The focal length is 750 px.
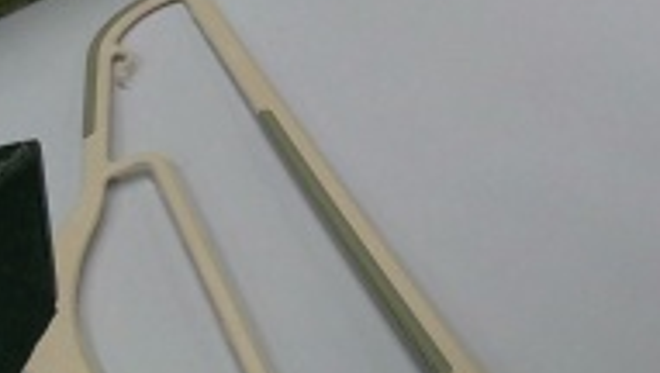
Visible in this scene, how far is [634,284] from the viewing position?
26.0 cm

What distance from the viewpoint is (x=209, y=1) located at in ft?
1.332

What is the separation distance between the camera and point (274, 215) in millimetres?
297

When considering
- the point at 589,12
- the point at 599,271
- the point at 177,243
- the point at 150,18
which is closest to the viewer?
the point at 599,271

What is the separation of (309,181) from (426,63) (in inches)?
3.67

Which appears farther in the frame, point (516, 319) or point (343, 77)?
point (343, 77)

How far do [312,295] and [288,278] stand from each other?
0.012 meters

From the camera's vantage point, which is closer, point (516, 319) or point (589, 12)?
point (516, 319)

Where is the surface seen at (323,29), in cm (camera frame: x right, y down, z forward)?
(-0.4, -8.1, 38.2)

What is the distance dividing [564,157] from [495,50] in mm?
77

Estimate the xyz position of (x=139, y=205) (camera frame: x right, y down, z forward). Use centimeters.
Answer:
(-7.7, 0.7, 30.7)

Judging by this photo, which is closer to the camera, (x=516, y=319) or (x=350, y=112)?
(x=516, y=319)

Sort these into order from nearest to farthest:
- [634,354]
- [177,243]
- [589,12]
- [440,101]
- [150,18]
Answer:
[634,354] < [177,243] < [440,101] < [589,12] < [150,18]

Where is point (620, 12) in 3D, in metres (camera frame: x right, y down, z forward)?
(0.144, -0.087, 0.368)

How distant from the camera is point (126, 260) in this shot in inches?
11.31

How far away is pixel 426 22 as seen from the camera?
14.89 inches

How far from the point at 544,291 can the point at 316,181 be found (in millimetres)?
97

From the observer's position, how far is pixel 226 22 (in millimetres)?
390

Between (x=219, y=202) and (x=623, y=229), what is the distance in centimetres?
15.4

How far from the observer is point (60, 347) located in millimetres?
260

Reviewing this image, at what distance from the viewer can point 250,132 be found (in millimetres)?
332

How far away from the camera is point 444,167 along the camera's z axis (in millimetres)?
307

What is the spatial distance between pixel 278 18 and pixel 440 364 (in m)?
0.218
